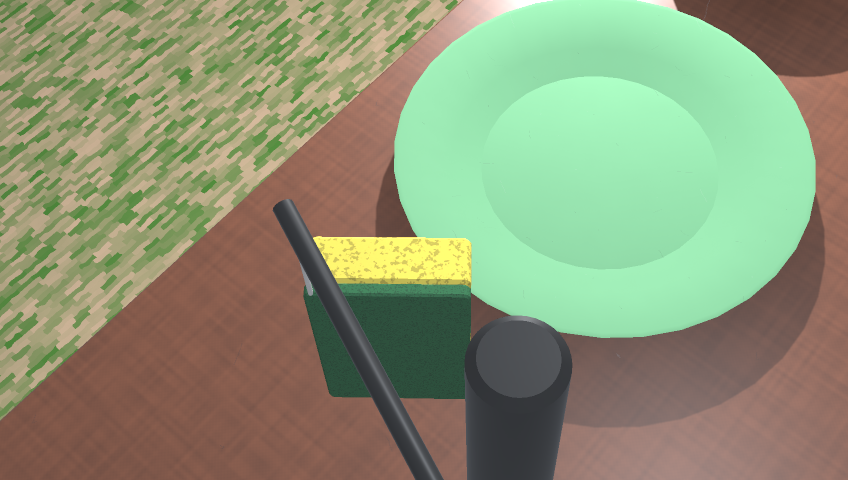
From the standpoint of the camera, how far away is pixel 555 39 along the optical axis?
74.2cm

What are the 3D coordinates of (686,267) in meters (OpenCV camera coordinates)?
(0.155, 0.016, 0.651)

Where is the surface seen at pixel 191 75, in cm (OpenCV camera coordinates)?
(-38.3, -27.1, 181.3)

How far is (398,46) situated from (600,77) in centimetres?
112.5

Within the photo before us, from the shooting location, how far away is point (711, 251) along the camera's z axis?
25.82 inches

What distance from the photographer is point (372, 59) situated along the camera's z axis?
1815mm

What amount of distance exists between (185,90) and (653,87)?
120.7 cm

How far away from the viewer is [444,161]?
2.279ft

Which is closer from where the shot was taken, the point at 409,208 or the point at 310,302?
the point at 310,302

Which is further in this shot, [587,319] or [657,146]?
[657,146]

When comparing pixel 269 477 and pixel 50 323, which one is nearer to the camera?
pixel 269 477

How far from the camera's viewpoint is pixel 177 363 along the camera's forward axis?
64.2 cm

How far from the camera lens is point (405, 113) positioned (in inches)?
27.66

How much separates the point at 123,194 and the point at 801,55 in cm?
119.3

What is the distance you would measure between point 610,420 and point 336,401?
6.07 inches

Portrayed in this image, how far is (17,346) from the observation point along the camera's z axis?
1565 mm

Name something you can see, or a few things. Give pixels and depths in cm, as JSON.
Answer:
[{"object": "plate", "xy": [607, 165], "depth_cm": 69.7}]

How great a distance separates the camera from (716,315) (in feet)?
2.030
